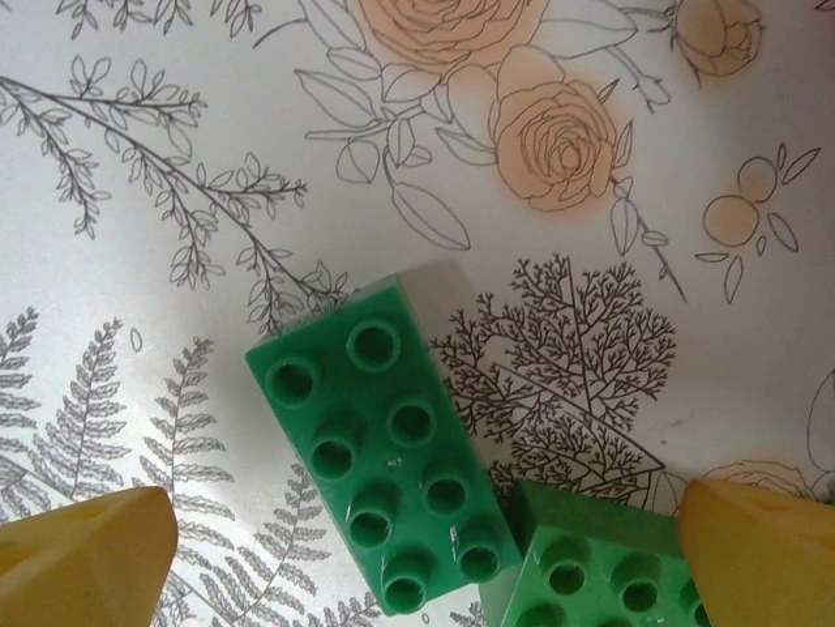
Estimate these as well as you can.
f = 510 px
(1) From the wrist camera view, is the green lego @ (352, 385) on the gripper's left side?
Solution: Yes
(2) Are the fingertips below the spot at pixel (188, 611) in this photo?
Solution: No.
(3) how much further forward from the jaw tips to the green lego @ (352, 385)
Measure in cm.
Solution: 1.1 centimetres from the fingertips.
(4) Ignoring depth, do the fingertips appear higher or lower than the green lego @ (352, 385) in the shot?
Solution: The fingertips are lower in the shot.
